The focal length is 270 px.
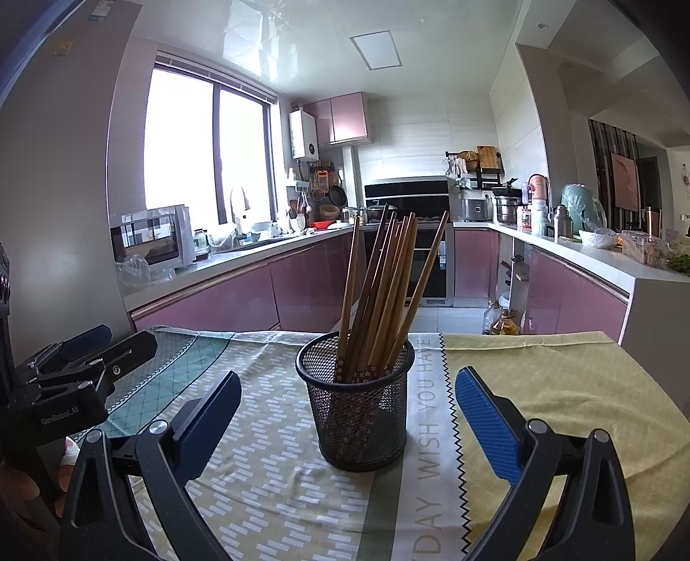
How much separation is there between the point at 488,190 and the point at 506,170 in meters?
0.309

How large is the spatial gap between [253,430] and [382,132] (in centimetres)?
307.5

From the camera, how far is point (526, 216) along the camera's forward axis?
4.777 ft

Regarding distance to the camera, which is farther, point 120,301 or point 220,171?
point 220,171

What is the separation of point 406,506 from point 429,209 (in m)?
2.731

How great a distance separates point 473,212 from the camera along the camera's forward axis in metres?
2.180

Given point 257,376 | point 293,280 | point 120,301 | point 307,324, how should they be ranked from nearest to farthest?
point 257,376, point 120,301, point 293,280, point 307,324

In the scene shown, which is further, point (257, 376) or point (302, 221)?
point (302, 221)

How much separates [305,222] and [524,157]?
6.888ft

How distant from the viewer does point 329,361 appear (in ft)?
0.756

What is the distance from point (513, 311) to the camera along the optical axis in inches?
58.58

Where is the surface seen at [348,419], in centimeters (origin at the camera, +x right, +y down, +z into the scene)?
(0.1, 8.5, 17.4)

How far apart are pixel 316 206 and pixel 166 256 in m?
2.127

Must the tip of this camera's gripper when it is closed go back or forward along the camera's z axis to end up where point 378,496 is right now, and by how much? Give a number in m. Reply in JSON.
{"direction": "forward", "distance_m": 0.033}

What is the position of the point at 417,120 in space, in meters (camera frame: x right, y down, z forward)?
(0.779, -1.957, 2.361)

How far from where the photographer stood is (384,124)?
8.145 ft

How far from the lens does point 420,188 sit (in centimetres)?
252.4

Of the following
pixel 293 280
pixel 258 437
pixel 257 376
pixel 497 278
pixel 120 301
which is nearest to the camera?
pixel 258 437

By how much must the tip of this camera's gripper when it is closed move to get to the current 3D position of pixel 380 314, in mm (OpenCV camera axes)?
(27, -23, 92)

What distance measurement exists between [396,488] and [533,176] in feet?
6.028

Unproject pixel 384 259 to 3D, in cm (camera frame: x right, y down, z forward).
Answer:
(3.4, -3.6, 23.8)

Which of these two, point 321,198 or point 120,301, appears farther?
point 321,198

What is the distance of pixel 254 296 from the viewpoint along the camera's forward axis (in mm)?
1118

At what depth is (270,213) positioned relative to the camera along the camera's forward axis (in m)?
2.378

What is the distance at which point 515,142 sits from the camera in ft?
5.449

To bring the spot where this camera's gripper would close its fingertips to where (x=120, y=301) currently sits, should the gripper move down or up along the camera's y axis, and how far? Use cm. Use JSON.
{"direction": "up", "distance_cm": 3.0}

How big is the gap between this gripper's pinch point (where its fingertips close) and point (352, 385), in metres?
0.034
